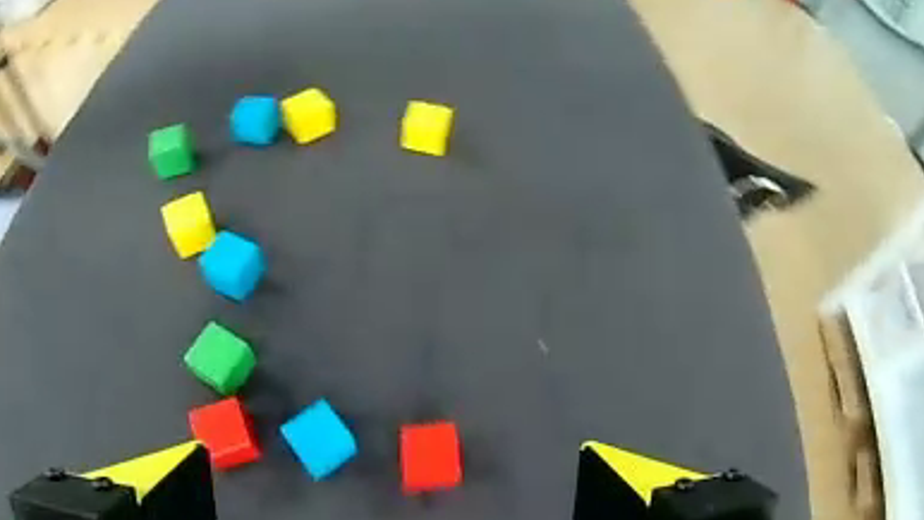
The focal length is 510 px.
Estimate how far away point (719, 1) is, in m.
2.445
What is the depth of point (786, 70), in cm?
208.7
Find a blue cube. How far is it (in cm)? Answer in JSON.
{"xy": [319, 439], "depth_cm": 26.0}
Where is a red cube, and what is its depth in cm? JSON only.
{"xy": [427, 446], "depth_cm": 26.2}
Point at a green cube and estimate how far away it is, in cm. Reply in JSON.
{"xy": [219, 355], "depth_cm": 28.1}
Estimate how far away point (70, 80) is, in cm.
168.4
